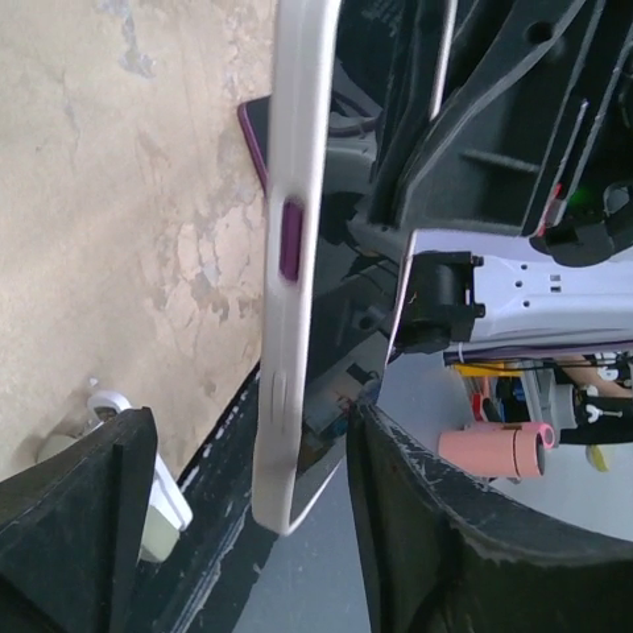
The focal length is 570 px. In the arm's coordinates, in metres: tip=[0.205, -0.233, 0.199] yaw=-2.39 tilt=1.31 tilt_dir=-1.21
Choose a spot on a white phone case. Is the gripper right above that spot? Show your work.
White phone case: at (296, 277)
Where the gripper would land: (253, 417)
Gap right in the picture ~ -0.028 m (measured parallel to the ground, though from here the point appears right of the landing spot)
Gap up in the picture ~ 0.025 m
Picture right, in the arm's axes = (cos(yaw), sin(yaw)) = (cos(-2.39), sin(-2.39)) = (-0.731, -0.683)
Picture up, in the arm's axes = (-sin(yaw), cos(yaw)) = (0.683, -0.731)
Move = gap right * picture right + gap up * picture up = -0.028 * (-0.731, -0.683) + 0.025 * (0.683, -0.731) = (0.038, 0.001) m
Goal = tip + move = (0.205, -0.233) + (0.038, 0.001) = (0.243, -0.232) m
Length of the move = sqrt(0.038**2 + 0.001**2) = 0.038 m
Lined up (within 0.02 m)? 0.038 >= 0.02, so no
